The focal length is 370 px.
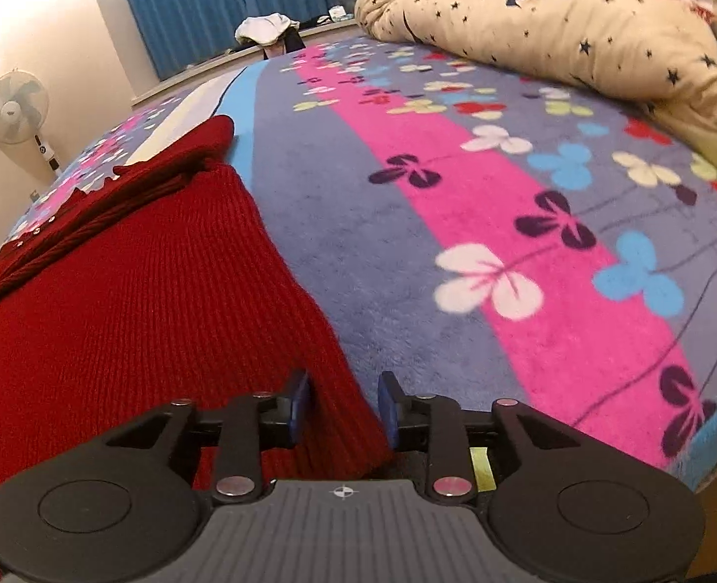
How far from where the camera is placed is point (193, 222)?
0.917 feet

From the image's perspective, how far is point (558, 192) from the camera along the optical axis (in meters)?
0.25

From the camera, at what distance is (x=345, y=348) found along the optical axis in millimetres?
186

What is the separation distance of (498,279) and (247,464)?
0.576 feet

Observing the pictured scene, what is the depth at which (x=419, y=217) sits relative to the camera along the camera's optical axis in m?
0.25

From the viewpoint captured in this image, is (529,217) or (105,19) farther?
(105,19)

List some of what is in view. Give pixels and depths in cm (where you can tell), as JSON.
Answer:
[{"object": "white pedestal fan", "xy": [16, 102]}, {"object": "fleece blanket", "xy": [447, 218], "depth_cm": 24.4}, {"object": "cream star-print quilt", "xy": [570, 36], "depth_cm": 36.1}]

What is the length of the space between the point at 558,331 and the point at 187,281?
21.3 cm

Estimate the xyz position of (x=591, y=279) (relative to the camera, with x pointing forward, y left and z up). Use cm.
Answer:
(18.8, -13.8, 0.7)

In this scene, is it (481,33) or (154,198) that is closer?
(154,198)

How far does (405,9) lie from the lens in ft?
2.55

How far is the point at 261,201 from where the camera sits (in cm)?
30.9

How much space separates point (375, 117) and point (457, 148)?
0.15 m

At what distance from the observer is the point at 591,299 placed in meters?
0.18

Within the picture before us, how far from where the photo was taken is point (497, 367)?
0.539 feet

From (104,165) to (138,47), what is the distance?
1909 millimetres

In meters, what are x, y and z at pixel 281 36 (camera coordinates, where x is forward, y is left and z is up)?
(1.656, 0.411, 1.404)
